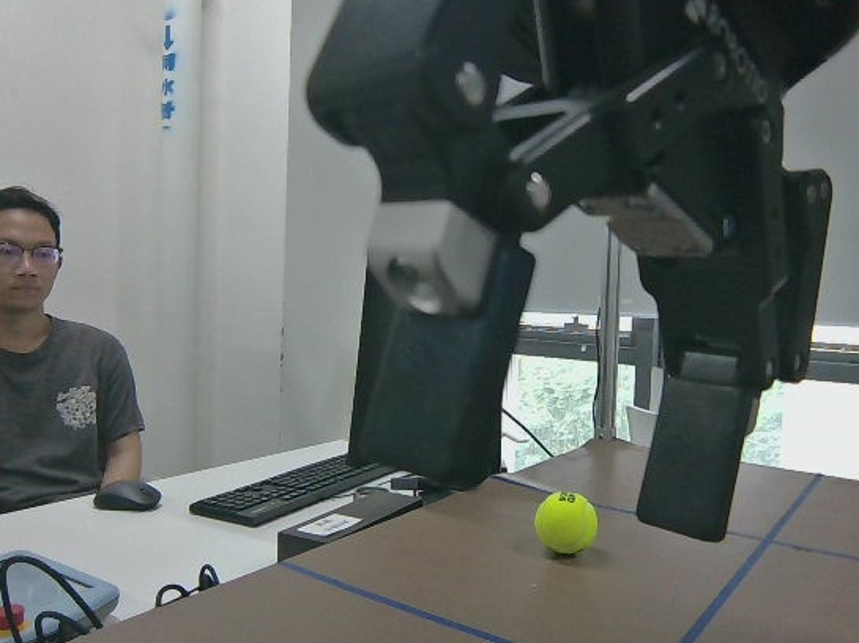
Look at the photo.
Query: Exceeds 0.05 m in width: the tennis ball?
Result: yes
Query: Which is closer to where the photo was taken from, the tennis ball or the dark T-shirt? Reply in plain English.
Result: For the tennis ball versus the dark T-shirt, closer to the camera is the tennis ball.
